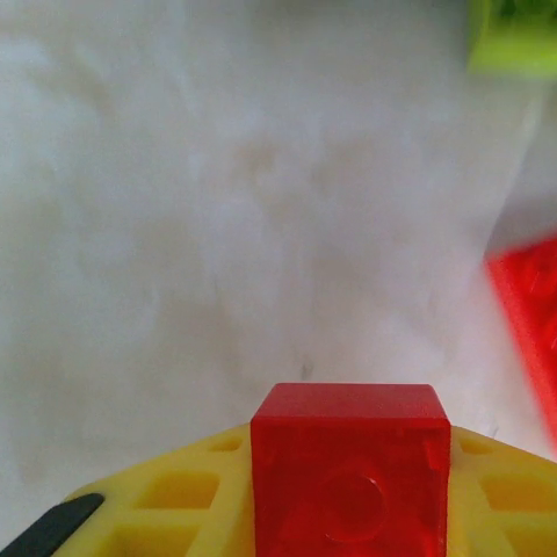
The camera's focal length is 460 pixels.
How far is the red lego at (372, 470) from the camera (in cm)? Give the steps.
True span ≈ 2.9 cm
Endpoints: (253, 470), (448, 470)
Span in pixels = 448 - 253 = 195 px
Depth = focal length · true span / span in pixels = 460 · 2.9 / 195 = 6.8 cm
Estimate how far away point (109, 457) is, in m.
0.137
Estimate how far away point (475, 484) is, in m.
0.068
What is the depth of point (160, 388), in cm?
13.9
